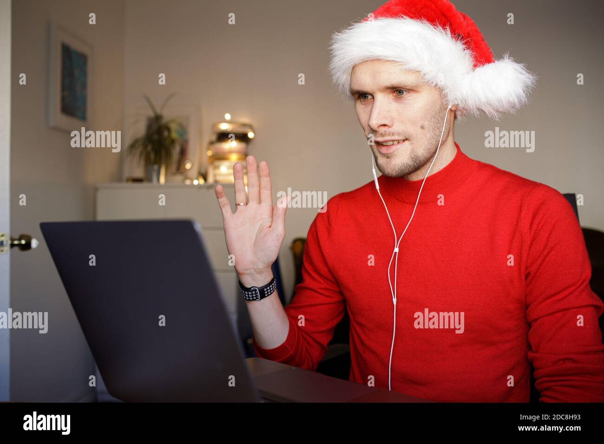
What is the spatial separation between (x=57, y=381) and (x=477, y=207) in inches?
102

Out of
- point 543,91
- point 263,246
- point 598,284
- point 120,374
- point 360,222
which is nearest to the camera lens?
point 120,374

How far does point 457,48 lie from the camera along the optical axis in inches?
50.5

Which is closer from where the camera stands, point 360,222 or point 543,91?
point 360,222

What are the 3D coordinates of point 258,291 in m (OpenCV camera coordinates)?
(-0.09, 0.15, 1.11)

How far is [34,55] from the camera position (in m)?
2.65

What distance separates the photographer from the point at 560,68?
3.34 m

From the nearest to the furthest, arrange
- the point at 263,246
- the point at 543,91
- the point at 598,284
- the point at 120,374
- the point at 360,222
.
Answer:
the point at 120,374 → the point at 263,246 → the point at 360,222 → the point at 598,284 → the point at 543,91

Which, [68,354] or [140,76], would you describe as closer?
[68,354]

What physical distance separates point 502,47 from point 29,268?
3107 millimetres

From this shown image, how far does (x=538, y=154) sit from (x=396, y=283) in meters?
2.57

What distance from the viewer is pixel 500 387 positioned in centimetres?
115

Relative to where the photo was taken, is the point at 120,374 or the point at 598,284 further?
the point at 598,284

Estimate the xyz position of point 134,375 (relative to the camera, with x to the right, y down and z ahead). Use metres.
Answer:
(-0.23, 0.21, 0.71)

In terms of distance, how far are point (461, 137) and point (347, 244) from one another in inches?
92.4

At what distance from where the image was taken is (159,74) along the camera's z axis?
372 centimetres

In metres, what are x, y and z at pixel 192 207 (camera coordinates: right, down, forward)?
(-0.66, -0.09, 3.10)

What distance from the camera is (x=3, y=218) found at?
1457 millimetres

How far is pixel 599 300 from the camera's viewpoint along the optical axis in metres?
1.06

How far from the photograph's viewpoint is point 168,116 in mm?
3650

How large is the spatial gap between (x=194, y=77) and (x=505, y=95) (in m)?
2.82

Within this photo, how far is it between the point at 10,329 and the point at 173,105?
6.09 feet

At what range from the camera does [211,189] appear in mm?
3107
